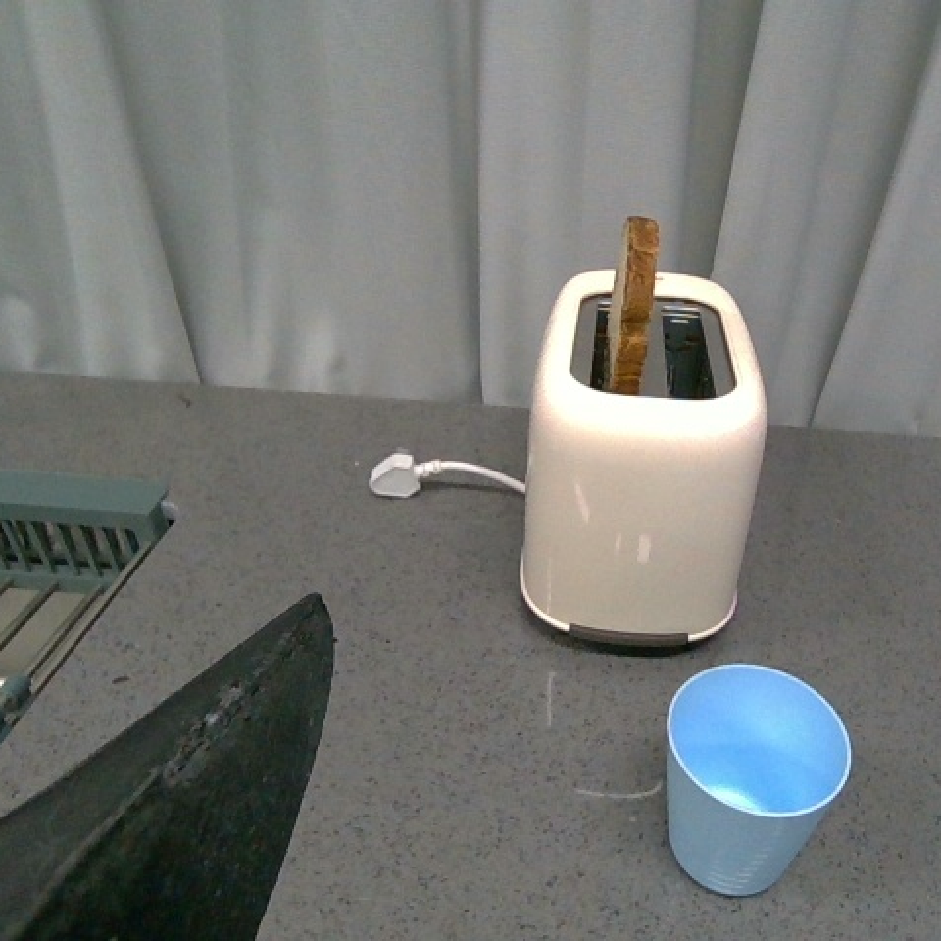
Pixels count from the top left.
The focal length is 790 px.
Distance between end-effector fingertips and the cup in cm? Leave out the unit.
30.6
